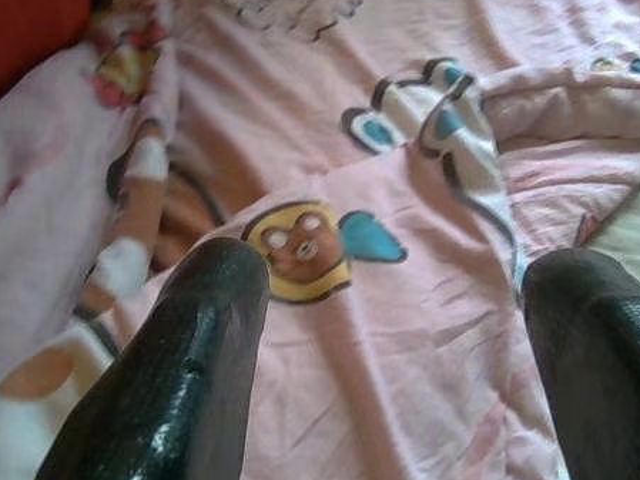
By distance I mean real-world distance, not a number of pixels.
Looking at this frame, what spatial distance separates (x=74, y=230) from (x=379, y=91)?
0.934ft

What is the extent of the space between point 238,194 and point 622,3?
21.39 inches

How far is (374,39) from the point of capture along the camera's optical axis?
0.57 metres

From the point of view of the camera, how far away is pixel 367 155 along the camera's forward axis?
1.518 ft

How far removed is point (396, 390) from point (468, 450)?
5.1 centimetres

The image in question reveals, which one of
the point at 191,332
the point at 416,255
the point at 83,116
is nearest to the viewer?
the point at 191,332

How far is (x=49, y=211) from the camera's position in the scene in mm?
363

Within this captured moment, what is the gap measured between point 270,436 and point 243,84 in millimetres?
320

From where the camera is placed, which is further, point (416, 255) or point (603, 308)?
point (416, 255)

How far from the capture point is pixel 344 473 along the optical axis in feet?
0.94

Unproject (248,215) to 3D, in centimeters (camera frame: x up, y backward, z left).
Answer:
(1.5, -36.4, 4.5)

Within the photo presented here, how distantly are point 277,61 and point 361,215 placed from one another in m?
0.22

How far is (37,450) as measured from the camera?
0.26 m

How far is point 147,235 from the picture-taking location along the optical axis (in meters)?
0.38

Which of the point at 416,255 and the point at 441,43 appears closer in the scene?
the point at 416,255

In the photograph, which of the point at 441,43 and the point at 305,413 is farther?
the point at 441,43

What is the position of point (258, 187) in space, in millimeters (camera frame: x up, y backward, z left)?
(38, -414, 44)

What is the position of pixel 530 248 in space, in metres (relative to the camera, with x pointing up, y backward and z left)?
(-0.006, -0.418, -0.155)

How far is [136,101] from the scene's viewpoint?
486 millimetres

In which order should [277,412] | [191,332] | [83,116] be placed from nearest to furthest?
[191,332] < [277,412] < [83,116]

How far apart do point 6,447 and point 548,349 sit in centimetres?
24.9

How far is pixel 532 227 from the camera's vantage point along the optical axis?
1.414ft

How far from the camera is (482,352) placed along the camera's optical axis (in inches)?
13.36
